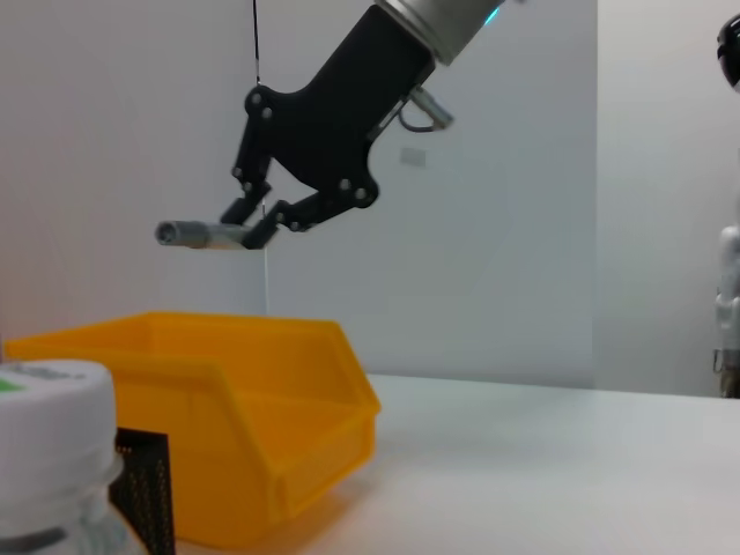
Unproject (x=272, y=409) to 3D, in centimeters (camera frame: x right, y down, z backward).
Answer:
(-6.8, 9.9, -53.7)

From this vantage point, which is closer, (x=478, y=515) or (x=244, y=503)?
(x=244, y=503)

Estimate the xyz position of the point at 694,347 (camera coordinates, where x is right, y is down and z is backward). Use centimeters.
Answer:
(109.8, 22.2, -235.1)

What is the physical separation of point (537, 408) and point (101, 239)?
0.49 metres

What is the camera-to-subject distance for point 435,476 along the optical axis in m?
0.54

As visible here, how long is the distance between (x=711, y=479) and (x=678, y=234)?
1996 mm

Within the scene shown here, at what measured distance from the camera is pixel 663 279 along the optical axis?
92.83 inches

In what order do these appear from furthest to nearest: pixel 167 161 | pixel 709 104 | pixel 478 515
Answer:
pixel 709 104 > pixel 167 161 > pixel 478 515

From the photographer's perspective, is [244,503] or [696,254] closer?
[244,503]

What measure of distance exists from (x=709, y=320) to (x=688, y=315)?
0.212 feet

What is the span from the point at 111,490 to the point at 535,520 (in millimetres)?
290

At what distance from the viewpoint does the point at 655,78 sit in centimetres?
230.2

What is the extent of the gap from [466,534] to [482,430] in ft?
0.66

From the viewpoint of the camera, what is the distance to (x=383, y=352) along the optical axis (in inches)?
33.91

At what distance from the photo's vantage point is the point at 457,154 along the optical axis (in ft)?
2.65

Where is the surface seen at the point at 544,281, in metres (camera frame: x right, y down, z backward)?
(0.204, 0.001, -0.791)

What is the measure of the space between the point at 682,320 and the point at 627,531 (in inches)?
83.12

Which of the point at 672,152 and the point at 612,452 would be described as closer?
the point at 612,452

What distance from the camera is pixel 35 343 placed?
481mm

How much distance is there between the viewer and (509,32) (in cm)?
77.9

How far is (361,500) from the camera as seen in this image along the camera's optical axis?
500 mm

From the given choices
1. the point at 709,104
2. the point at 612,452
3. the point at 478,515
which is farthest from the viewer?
the point at 709,104

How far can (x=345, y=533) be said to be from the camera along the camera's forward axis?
0.45 meters
